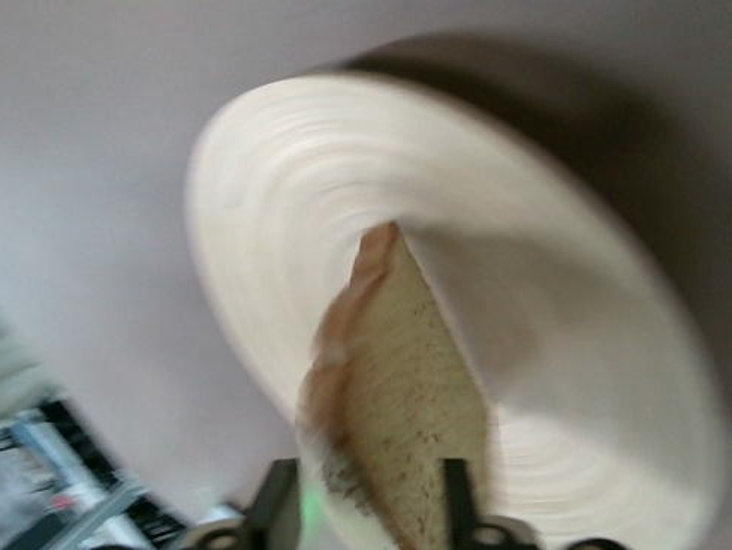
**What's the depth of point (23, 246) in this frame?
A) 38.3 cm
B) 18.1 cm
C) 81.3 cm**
C

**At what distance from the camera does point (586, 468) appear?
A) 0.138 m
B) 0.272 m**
B

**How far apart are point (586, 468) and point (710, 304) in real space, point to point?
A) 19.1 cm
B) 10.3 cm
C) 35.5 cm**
B

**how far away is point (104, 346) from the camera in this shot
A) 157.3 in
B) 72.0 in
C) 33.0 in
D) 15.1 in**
C

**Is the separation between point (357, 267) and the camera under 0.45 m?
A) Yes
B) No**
A

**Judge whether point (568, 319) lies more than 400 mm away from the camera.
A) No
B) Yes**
A

